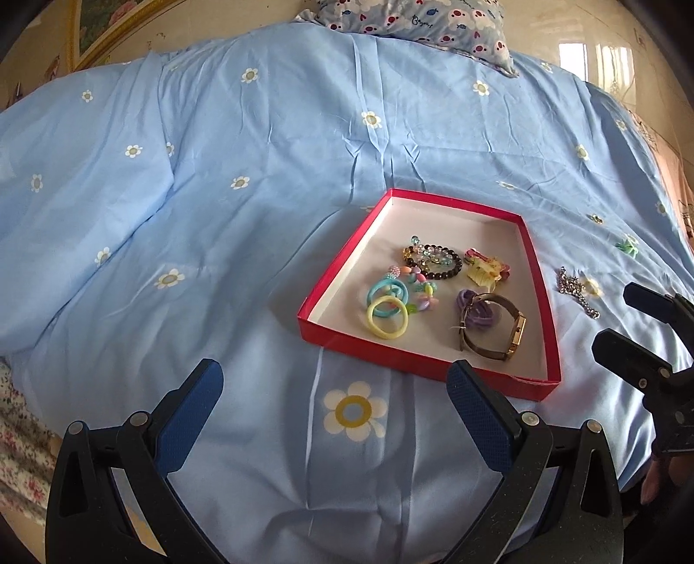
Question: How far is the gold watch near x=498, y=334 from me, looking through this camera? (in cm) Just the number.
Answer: 19.9

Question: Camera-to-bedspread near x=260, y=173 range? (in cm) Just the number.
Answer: 55.9

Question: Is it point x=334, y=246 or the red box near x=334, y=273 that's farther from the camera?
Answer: point x=334, y=246

